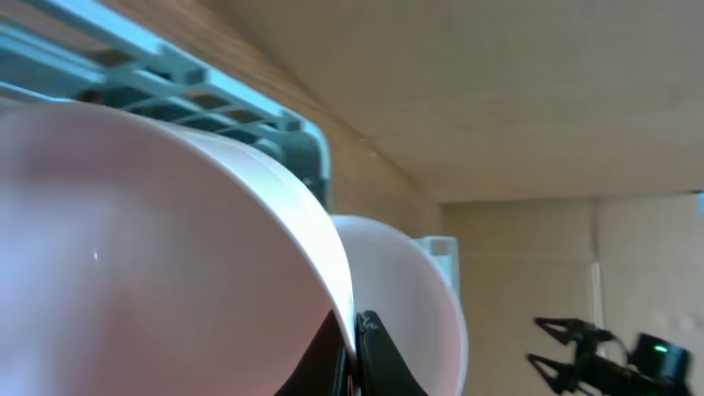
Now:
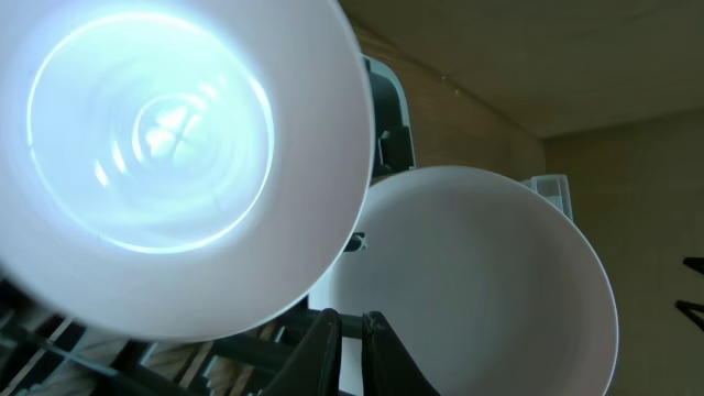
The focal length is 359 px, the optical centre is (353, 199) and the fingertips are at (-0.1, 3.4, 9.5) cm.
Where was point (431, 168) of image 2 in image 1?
[342, 217]
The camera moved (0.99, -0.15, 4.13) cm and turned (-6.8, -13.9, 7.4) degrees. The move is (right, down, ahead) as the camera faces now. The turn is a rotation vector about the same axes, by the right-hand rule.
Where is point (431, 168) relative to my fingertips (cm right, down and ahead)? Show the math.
Match in image 1: (342, 217)
Lens distortion: small
Corrected for the turn = (342, 217) rotated by (6.8, 13.9, -7.4) degrees = (430, 170)
Disparity in y = 170 - 168 = 2 px, too small to triangulate
Depth by eye: about 21.6 cm
Right of the camera = (x - centre x) * depth / focal length = (431 - 353) * 21.6 / 359 = 4.7 cm
Down from the camera = (y - centre y) * depth / focal length = (168 - 199) * 21.6 / 359 = -1.9 cm
Offset = (right, down, depth) - fingertips = (4.7, -1.9, 21.6) - (-0.1, 3.4, 9.5) = (4.8, -5.3, 12.1) cm
Between the fingers? no
